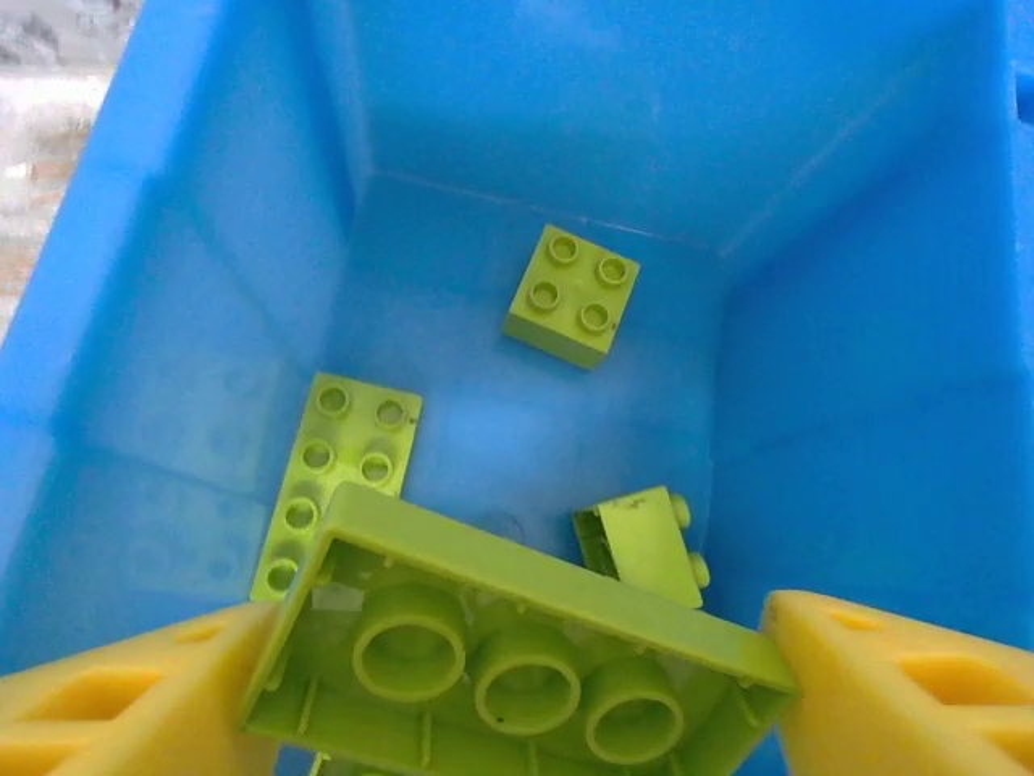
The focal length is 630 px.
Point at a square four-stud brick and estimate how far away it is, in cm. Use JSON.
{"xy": [569, 295], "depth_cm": 18.9}
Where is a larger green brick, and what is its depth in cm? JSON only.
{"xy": [517, 649], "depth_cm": 7.8}
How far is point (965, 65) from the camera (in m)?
0.123
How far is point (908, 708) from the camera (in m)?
0.061
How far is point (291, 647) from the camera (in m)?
0.080
